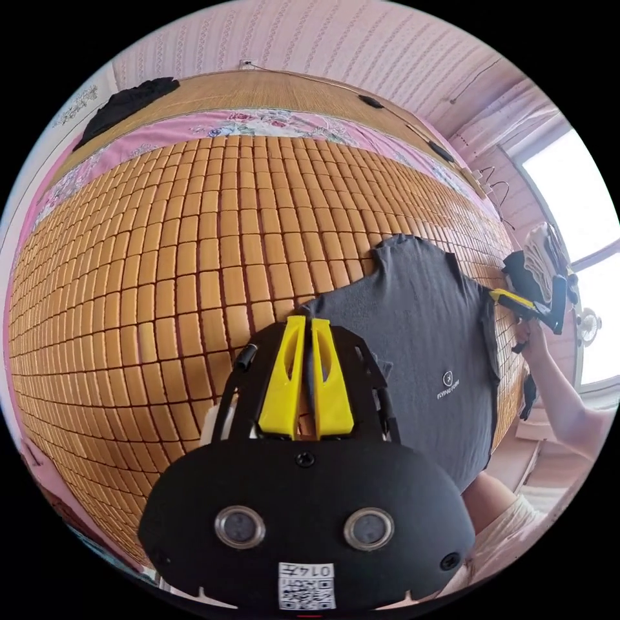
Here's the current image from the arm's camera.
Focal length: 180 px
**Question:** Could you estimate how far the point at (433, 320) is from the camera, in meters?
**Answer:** 0.270 meters

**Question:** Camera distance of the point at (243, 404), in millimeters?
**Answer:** 65 millimeters

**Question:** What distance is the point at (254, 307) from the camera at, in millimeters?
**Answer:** 192 millimeters

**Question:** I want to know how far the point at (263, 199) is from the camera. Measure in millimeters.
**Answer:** 223 millimeters

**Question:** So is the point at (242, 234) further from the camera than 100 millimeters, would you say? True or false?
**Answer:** true

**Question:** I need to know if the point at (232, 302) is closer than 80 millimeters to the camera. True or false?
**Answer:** false

